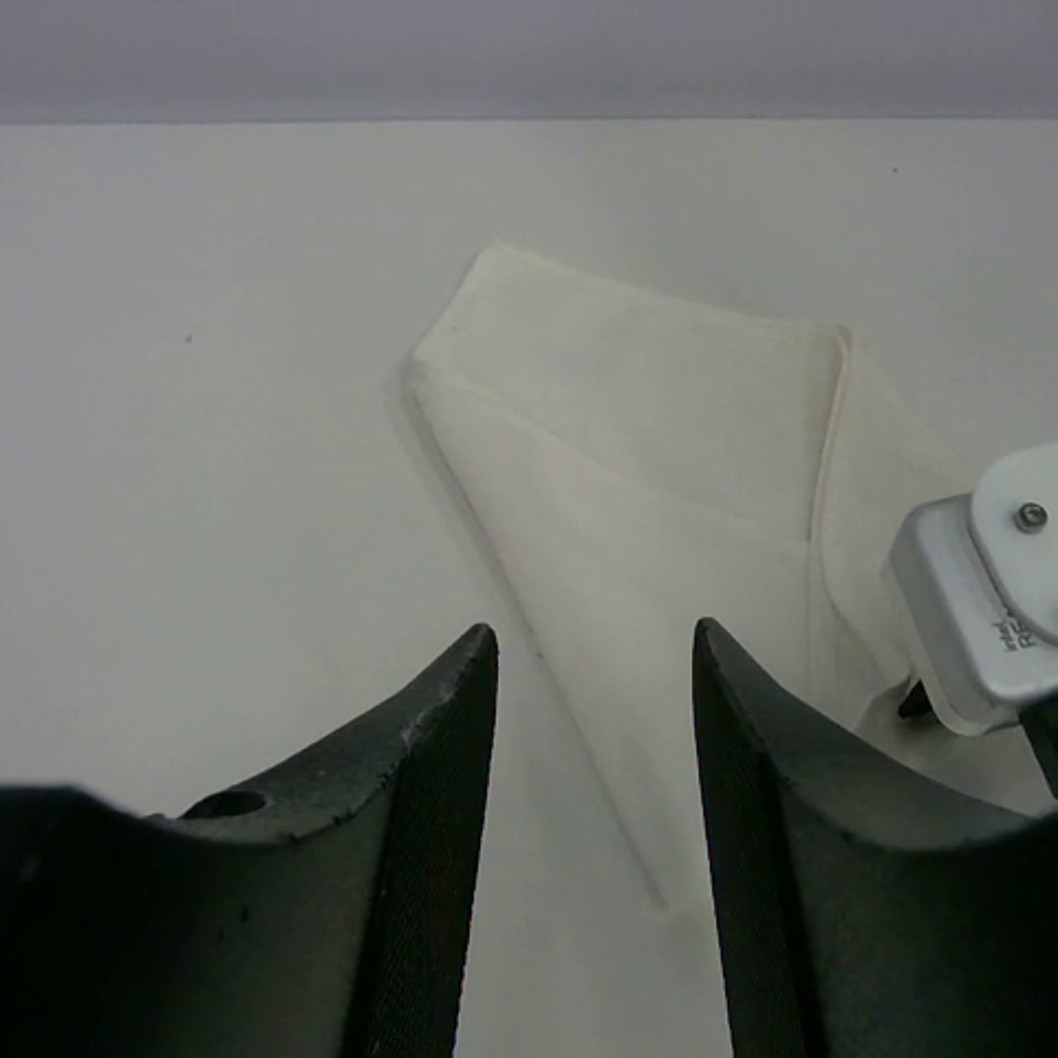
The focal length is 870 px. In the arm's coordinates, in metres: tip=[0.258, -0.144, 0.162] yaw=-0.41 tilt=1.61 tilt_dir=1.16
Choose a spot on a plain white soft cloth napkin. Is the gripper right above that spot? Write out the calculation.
Plain white soft cloth napkin: at (668, 461)
Spot straight below the gripper: (514, 922)
Gap right in the picture: about 0.057 m
Gap up in the picture: about 0.198 m
Picture right, in the arm's axes = (cos(yaw), sin(yaw)) = (cos(-0.41), sin(-0.41)) = (0.917, -0.399)
Picture up, in the arm's axes = (-sin(yaw), cos(yaw)) = (0.399, 0.917)
Move = gap right * picture right + gap up * picture up = 0.057 * (0.917, -0.399) + 0.198 * (0.399, 0.917) = (0.131, 0.159) m
Goal = tip + move = (0.258, -0.144) + (0.131, 0.159) = (0.389, 0.015) m
Length of the move = sqrt(0.131^2 + 0.159^2) = 0.206 m
Lined up (within 0.02 m)? 0.206 >= 0.02, so no
